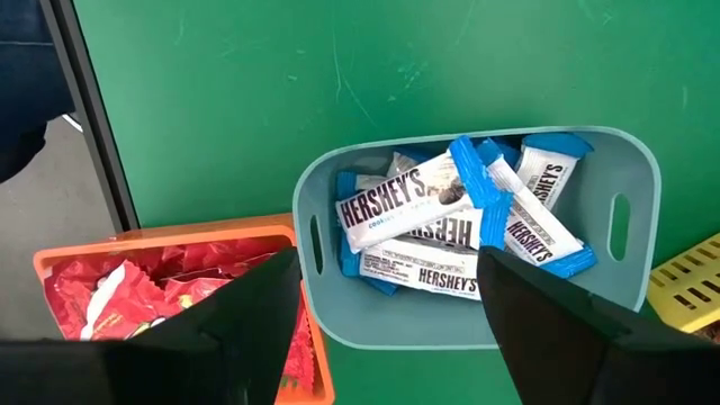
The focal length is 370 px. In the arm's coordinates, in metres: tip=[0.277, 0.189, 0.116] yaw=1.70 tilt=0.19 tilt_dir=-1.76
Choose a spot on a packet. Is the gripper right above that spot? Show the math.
Packet: pixel (446, 186)
Where the gripper would land: (408, 193)
Offset right in the image ≈ 0.018 m
Offset up in the image ≈ 0.006 m
Image right, in the arm's axes = (cos(yaw), sin(yaw)) = (cos(1.70), sin(1.70)) = (-0.129, 0.992)
Image up, in the arm's axes = (-sin(yaw), cos(yaw)) = (-0.992, -0.129)
Move = offset right × image right + offset up × image up = 0.018 × (-0.129, 0.992) + 0.006 × (-0.992, -0.129) = (-0.008, 0.017) m
Goal = tip + move = (0.277, 0.189) + (-0.008, 0.017) = (0.269, 0.206) m
Length of the move = √((-0.008)² + 0.017²) = 0.019 m
Lined up (within 0.02 m)? 0.019 < 0.02, so yes
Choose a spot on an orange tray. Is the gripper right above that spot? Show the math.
Orange tray: pixel (273, 225)
Where the gripper would land: (408, 193)
Offset right in the image ≈ -0.063 m
Offset up in the image ≈ -0.013 m
Image right, in the arm's axes = (cos(yaw), sin(yaw)) = (cos(1.70), sin(1.70)) = (-0.129, 0.992)
Image up, in the arm's axes = (-sin(yaw), cos(yaw)) = (-0.992, -0.129)
Move = offset right × image right + offset up × image up = -0.063 × (-0.129, 0.992) + (-0.013) × (-0.992, -0.129) = (0.021, -0.061) m
Goal = tip + move = (0.277, 0.189) + (0.021, -0.061) = (0.298, 0.128) m
Length of the move = √(0.021² + (-0.061)²) = 0.065 m
Lined up (within 0.02 m)? 0.065 ≥ 0.02, so no
